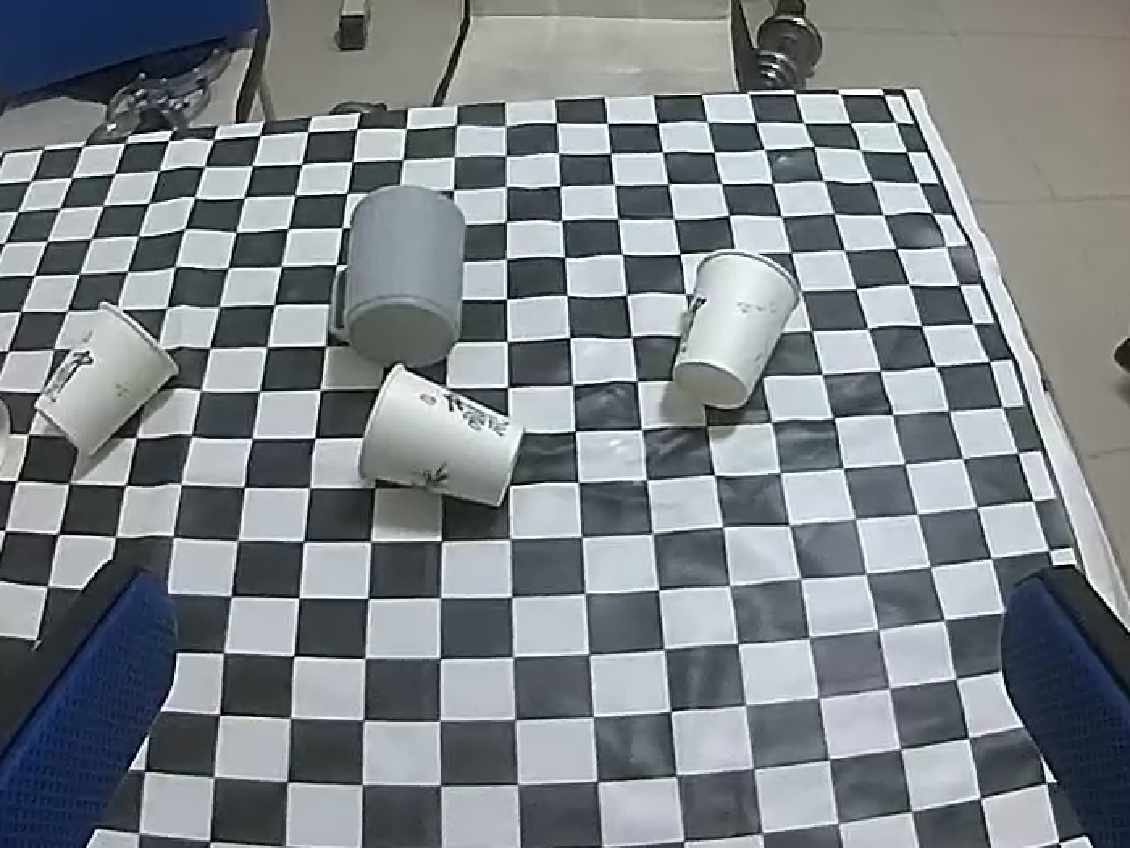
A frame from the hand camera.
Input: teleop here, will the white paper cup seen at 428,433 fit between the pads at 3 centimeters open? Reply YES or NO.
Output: NO
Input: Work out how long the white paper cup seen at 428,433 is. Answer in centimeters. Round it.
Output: ~9 centimeters
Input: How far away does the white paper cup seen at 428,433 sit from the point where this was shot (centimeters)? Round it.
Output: ~59 centimeters
